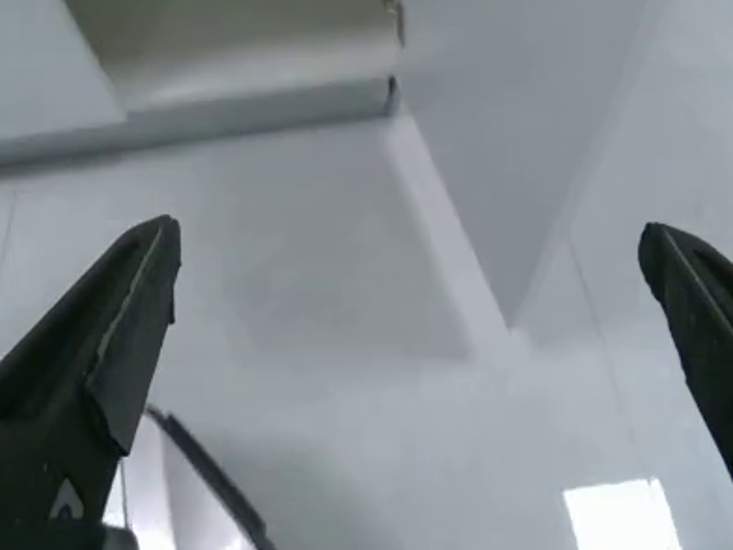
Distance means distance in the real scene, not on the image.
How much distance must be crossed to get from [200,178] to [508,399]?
480 millimetres

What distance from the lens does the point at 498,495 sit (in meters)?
0.627

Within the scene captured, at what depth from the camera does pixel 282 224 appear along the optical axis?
76.7 centimetres

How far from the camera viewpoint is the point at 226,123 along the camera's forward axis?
2.691 feet

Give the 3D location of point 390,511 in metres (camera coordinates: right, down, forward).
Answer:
(0.024, 0.243, 0.627)

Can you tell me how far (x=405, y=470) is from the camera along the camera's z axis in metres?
0.642

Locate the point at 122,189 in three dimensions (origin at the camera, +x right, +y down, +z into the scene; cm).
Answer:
(-32.7, -11.5, 80.4)

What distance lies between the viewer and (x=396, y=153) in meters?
0.794

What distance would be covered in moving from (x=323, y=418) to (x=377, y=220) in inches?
9.83

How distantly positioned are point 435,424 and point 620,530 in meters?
0.208

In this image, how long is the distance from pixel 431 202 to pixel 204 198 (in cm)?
29.6

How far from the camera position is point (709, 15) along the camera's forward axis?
2.872ft

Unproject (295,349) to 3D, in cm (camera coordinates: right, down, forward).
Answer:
(-8.2, 8.6, 70.1)

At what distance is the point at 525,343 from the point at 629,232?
0.199 meters

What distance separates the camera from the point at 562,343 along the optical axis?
0.686m

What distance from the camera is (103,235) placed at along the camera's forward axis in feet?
2.551

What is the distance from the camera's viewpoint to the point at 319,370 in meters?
0.690

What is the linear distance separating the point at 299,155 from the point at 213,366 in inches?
11.67
